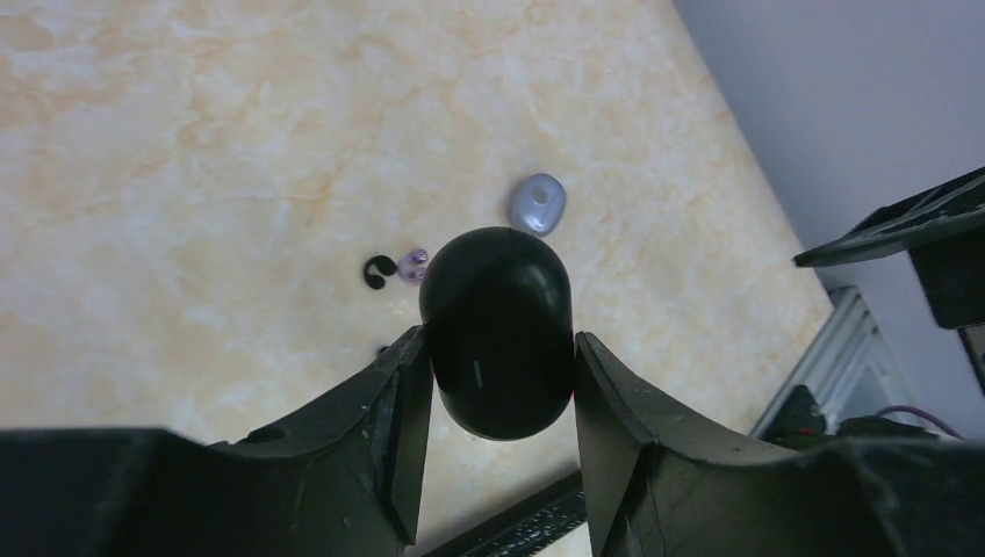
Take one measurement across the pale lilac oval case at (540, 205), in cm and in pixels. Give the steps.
Physical size ≈ 5.1 cm
Endpoints: (512, 192), (562, 216)
Apparent size = √((562 - 512)² + (216 - 192)²) = 55 px
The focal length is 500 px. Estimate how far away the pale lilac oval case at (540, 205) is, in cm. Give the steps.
Depth = focal length · physical size / apparent size = 500 · 5.1 / 55 = 46.4 cm
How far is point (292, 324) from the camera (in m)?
0.360
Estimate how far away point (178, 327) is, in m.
0.325
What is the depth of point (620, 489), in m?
0.085
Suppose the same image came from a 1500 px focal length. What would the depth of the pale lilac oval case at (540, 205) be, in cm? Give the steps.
Depth = focal length · physical size / apparent size = 1500 · 5.1 / 55 = 139.1 cm
